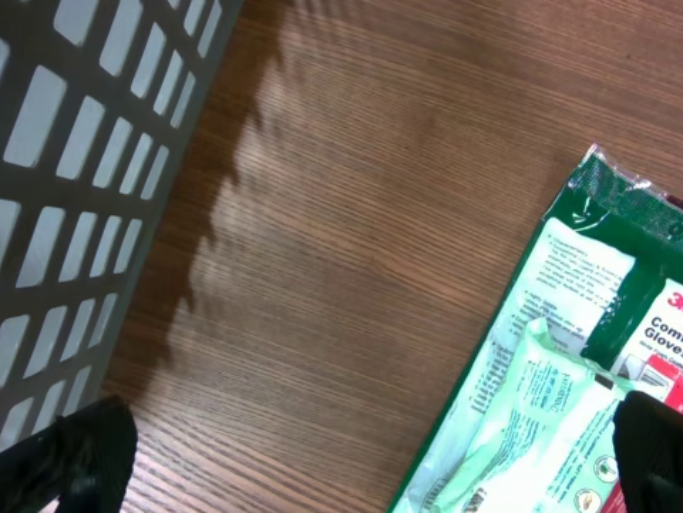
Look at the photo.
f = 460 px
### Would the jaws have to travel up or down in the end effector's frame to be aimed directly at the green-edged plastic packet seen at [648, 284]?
It's down.

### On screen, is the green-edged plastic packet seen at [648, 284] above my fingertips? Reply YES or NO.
YES.

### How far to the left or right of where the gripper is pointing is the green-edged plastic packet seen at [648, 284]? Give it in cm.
Close to 15.1 centimetres right.

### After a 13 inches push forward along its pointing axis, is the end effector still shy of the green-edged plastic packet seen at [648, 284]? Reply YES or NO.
NO

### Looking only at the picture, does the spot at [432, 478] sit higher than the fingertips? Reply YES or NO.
NO.

